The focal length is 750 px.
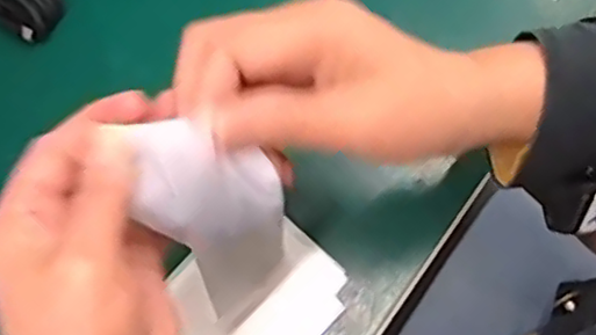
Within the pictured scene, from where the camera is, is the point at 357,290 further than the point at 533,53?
Yes

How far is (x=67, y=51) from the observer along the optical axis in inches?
19.45

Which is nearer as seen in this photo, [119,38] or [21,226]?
[21,226]

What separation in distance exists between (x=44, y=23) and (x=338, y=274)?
0.23 metres

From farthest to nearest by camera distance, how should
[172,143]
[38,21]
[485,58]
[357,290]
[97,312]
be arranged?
1. [38,21]
2. [357,290]
3. [485,58]
4. [172,143]
5. [97,312]

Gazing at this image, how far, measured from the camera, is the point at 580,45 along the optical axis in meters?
0.32

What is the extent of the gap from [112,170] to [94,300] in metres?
0.05

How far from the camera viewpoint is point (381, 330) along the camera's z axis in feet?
1.36

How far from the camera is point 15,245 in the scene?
266mm

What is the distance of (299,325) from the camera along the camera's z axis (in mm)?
408

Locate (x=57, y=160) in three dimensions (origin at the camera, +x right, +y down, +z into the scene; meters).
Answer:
(-0.093, -0.003, 0.296)

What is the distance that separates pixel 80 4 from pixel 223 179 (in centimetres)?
26.8

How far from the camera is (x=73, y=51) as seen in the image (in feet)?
1.62

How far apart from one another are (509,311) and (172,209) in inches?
11.38

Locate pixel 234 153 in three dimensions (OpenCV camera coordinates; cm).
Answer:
(-2.4, -0.5, 28.1)

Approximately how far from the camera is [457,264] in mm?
540

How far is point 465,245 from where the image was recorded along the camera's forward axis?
1.763 feet

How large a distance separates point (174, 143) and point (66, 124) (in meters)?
0.05

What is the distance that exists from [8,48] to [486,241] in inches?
13.60

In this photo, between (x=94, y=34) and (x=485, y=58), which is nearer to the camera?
(x=485, y=58)

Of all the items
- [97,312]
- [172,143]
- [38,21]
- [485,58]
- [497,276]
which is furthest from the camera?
[497,276]

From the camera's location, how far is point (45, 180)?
29.0 centimetres

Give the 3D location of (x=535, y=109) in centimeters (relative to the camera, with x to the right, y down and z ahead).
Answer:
(10.0, -2.4, 31.1)
